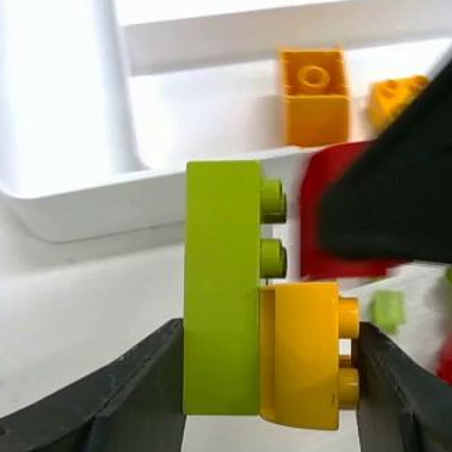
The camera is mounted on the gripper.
Would a robot be mistaken if it reported that the yellow block at pixel (x=306, y=383) appears right of the green lego at pixel (x=232, y=198) in the camera image?
A) yes B) no

B

To crop this photo so the yellow block at pixel (x=306, y=383) stays in but the green lego at pixel (x=232, y=198) is cut off, which side should I trim from, right or left?
A) left B) right

A

